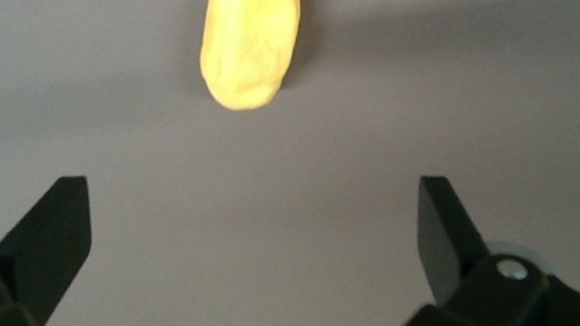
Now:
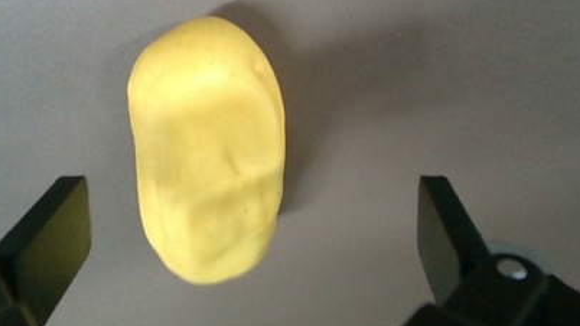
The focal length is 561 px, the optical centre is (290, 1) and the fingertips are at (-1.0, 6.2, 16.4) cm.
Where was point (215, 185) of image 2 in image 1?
[252, 46]
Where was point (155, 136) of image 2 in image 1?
[222, 10]
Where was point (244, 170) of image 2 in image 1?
[271, 42]
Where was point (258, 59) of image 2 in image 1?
out of view
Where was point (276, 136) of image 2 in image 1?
[293, 26]
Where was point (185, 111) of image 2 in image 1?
[245, 2]
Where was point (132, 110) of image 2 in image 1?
out of view
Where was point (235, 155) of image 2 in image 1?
[268, 32]
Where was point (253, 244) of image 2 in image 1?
[268, 87]
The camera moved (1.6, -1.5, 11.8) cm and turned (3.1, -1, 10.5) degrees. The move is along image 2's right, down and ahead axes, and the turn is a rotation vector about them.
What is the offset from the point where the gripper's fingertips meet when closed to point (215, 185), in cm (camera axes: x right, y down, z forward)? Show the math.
Match in image 1: (252, 46)
Lens distortion: small
With the camera's turn undone = (252, 46) rotated by (-3.1, 1, -10.5) degrees = (273, 82)
Parallax in y = 82 - 185 = -103 px
Pixels from centre = 82 - 1 = 81 px
Depth = (focal length × move down - pixels from centre × move ahead) / parallax = (561 × (-1.5) - 81 × 11.8) / (-103) = (-841.5 - 955.8) / (-103) = -1797.3 / (-103) = 17.4 cm
Right of the camera = (x - centre x) × depth / focal length = (215 - 290) × 17.4 / 561 = -2.3 cm
Down from the camera = (y - centre y) × depth / focal length = (185 - 1) × 17.4 / 561 = 5.7 cm
Offset = (right, down, depth) - fingertips = (-2.3, 5.7, 17.4) - (-1.0, 6.2, 16.4) = (-1.3, -0.5, 1.0) cm
If I closed now, would that point be between the fingertips? maybe
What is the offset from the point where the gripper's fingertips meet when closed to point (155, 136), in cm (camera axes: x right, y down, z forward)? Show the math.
Match in image 1: (222, 10)
Lens distortion: small
With the camera's turn undone = (222, 10) rotated by (-3.1, 1, -10.5) degrees = (237, 52)
Parallax in y = 52 - 136 = -84 px
Pixels from centre = 52 - 1 = 51 px
Depth = (focal length × move down - pixels from centre × move ahead) / parallax = (561 × (-1.5) - 51 × 11.8) / (-84) = (-841.5 - 601.8) / (-84) = -1443.3 / (-84) = 17.2 cm
Right of the camera = (x - centre x) × depth / focal length = (155 - 290) × 17.2 / 561 = -4.1 cm
Down from the camera = (y - centre y) × depth / focal length = (136 - 1) × 17.2 / 561 = 4.1 cm
Offset = (right, down, depth) - fingertips = (-4.1, 4.1, 17.2) - (-1.0, 6.2, 16.4) = (-3.1, -2.1, 0.8) cm
If I closed now, would that point be between the fingertips? no
